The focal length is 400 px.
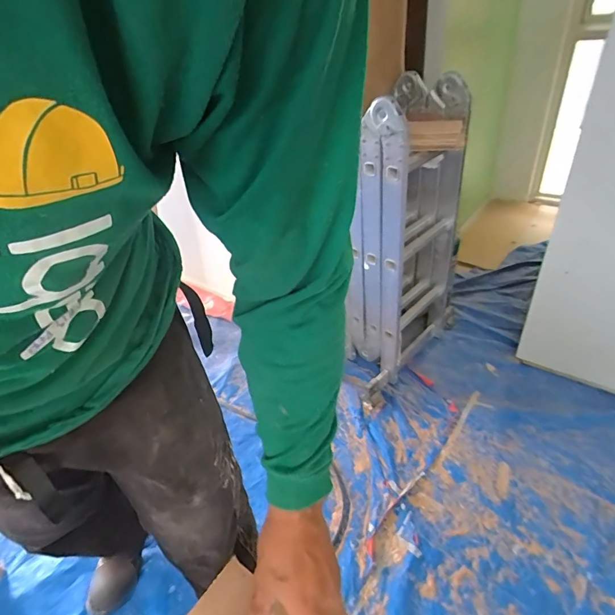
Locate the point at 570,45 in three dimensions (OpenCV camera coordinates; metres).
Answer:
(1.179, -1.174, 1.805)

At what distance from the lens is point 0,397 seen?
0.31 metres

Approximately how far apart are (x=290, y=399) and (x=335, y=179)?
214mm

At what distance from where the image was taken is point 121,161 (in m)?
0.18

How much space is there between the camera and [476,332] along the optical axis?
67.07 inches

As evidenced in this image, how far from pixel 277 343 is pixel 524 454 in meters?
1.25

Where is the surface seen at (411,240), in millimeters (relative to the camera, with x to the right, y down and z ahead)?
(376, -244, 1463)

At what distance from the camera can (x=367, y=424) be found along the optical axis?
1.40 meters

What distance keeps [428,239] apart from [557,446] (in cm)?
79.9

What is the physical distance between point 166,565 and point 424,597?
2.275 ft

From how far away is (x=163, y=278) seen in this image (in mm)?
461

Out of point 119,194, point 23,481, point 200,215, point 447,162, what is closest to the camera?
point 119,194

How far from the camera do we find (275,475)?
1.306ft

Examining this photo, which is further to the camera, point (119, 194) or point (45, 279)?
point (45, 279)

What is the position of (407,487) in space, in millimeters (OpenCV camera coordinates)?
(306, 551, 1231)

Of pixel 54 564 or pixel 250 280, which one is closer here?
pixel 250 280

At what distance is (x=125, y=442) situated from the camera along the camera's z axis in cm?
47.9

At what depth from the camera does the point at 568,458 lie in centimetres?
123.5

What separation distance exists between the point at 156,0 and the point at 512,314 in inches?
74.12

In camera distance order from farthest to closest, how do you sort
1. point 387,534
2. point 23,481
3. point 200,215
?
point 387,534 → point 23,481 → point 200,215

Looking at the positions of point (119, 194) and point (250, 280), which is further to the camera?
point (250, 280)

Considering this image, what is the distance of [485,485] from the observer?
1.20 m

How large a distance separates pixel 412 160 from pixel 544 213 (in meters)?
1.60
